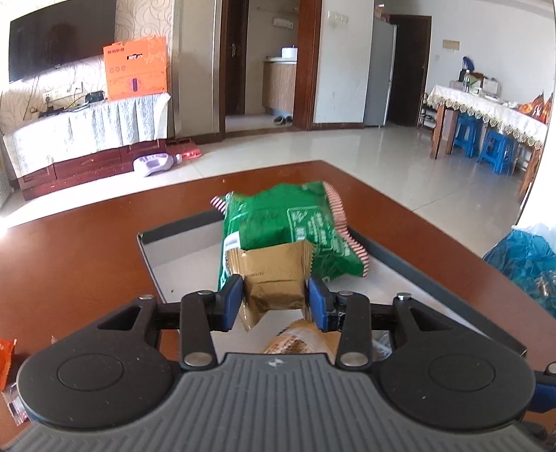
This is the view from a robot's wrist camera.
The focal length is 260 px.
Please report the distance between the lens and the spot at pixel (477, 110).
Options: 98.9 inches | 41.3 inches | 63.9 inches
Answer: 63.9 inches
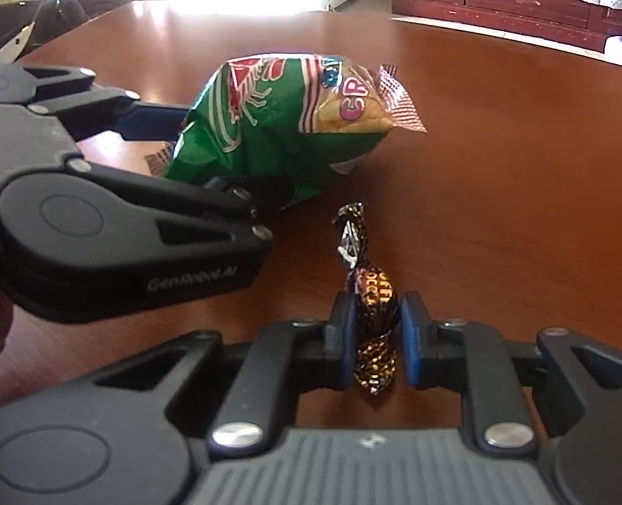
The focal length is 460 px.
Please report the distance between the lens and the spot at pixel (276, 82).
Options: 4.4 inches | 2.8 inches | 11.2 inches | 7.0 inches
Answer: 7.0 inches
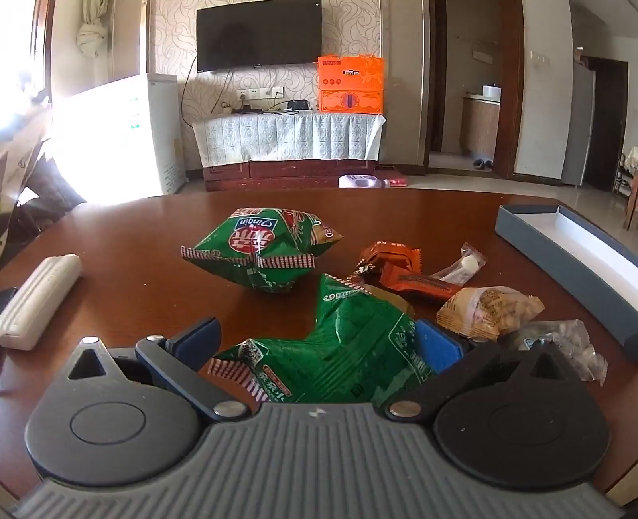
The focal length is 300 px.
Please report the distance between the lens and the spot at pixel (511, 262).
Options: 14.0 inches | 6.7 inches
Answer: 14.0 inches
